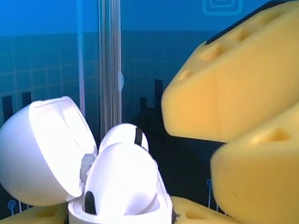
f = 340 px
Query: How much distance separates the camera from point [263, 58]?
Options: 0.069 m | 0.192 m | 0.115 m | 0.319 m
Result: 0.115 m
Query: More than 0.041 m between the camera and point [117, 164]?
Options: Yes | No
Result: Yes
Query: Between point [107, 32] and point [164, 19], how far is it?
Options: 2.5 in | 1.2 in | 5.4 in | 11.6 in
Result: 5.4 in
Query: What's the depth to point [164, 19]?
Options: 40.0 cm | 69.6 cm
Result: 69.6 cm
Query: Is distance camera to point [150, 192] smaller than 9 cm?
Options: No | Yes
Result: Yes
